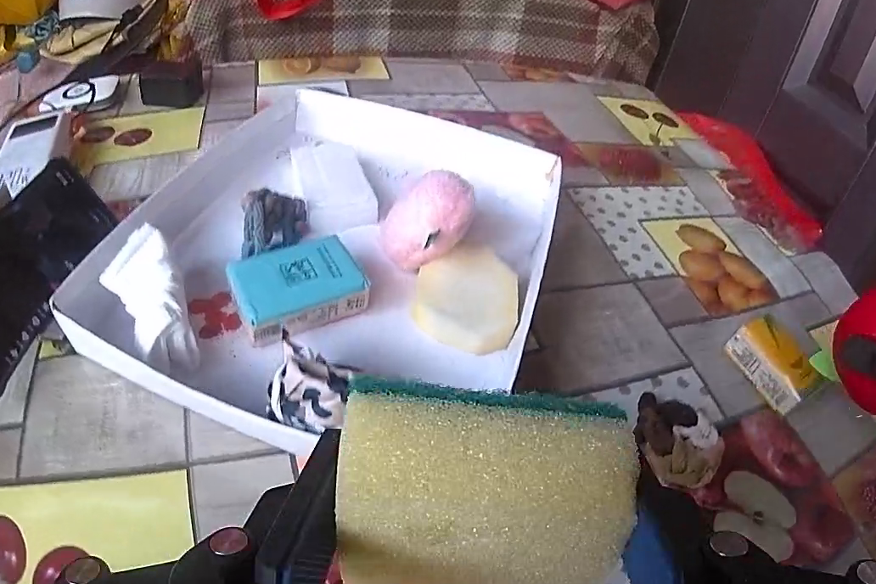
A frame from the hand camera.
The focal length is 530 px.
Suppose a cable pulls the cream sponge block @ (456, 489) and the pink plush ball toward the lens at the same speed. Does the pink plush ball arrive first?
no
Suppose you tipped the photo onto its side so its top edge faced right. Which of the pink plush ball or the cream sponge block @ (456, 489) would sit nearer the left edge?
the cream sponge block
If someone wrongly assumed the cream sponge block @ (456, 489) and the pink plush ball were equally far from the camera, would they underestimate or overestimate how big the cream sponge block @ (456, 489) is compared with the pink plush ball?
overestimate
